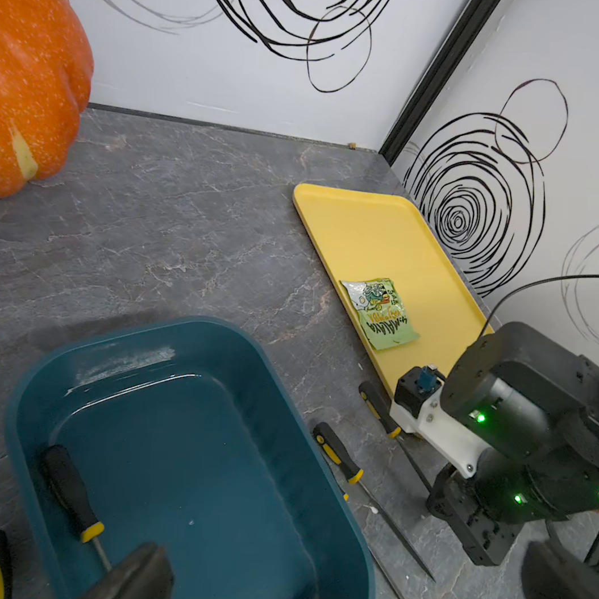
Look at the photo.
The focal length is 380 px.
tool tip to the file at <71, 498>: 22.8 centimeters
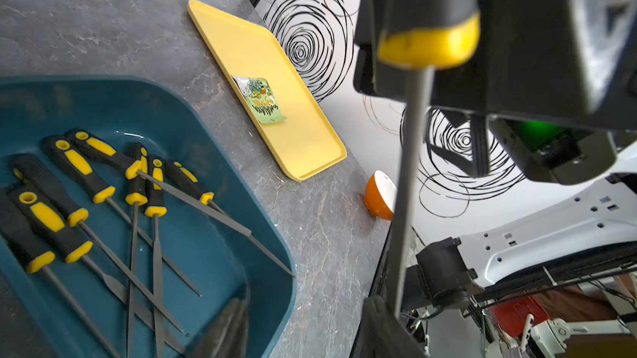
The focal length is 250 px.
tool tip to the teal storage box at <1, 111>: 24.0 centimeters
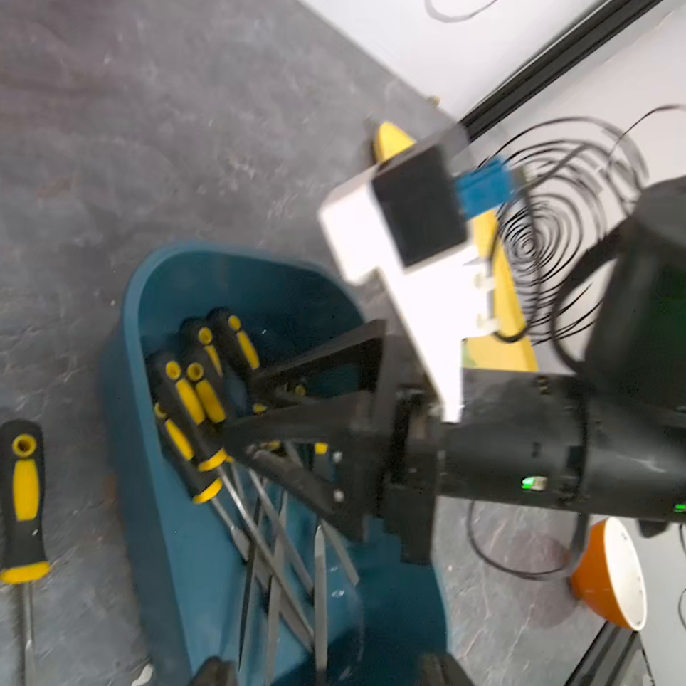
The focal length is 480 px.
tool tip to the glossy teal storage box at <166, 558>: 10.3 centimeters
